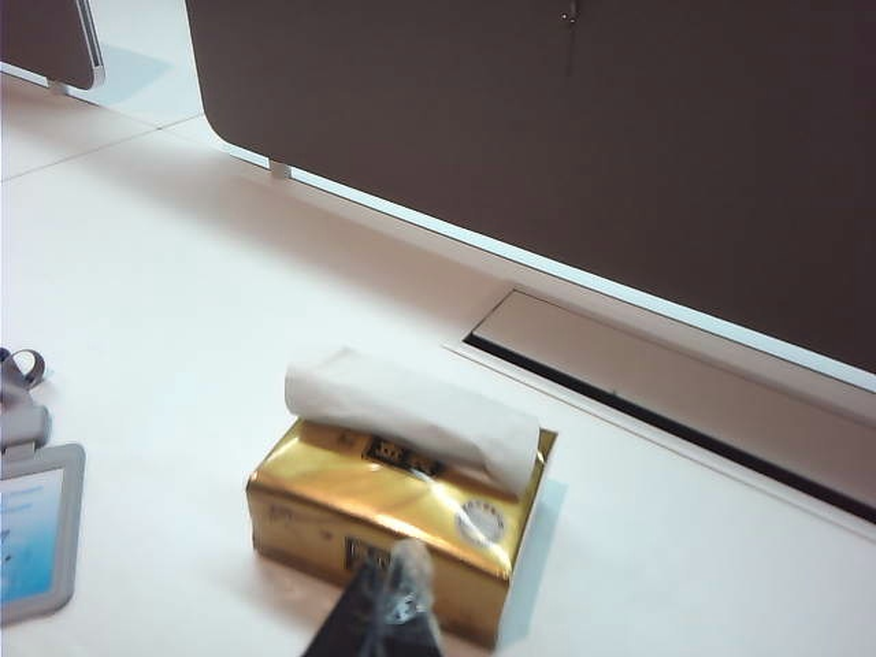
Prompt: Is the white tissue too big across to fit between gripper fingers set to 2 cm?
A: Yes
B: No
Response: A

Prompt: which way does the tissue box near 336,493 move in the image to get to the white tissue, up or down?
A: up
B: down
Response: A

